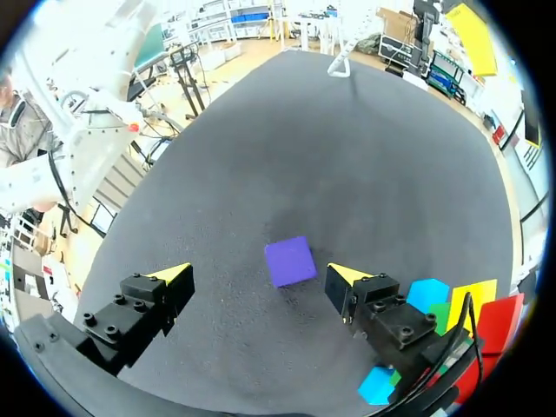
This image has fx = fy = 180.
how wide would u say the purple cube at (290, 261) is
3.0 centimeters
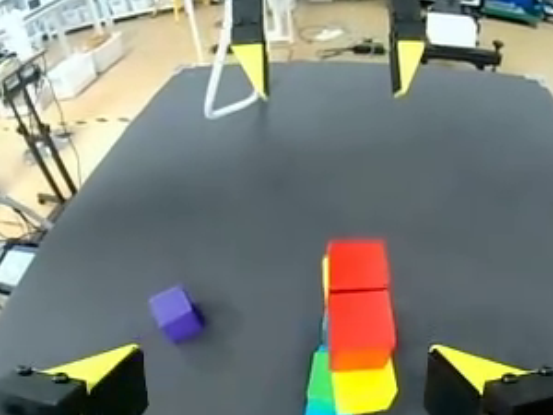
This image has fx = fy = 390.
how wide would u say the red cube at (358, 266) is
3.0 centimeters
